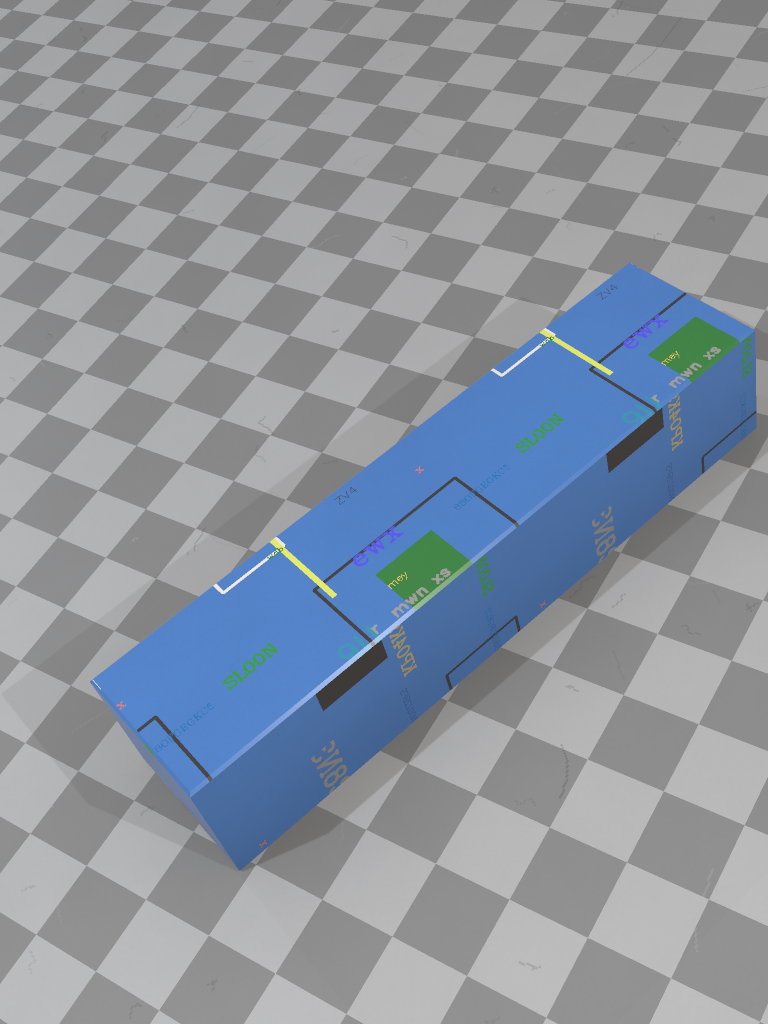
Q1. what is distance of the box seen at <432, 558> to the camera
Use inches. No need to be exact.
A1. 13 inches.

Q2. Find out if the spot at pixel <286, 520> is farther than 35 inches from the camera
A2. No.

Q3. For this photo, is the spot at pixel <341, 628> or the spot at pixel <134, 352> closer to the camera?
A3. The spot at pixel <341, 628>.

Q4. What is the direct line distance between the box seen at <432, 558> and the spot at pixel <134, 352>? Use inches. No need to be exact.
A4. 7 inches.

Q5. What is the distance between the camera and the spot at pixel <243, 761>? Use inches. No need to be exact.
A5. 12 inches.

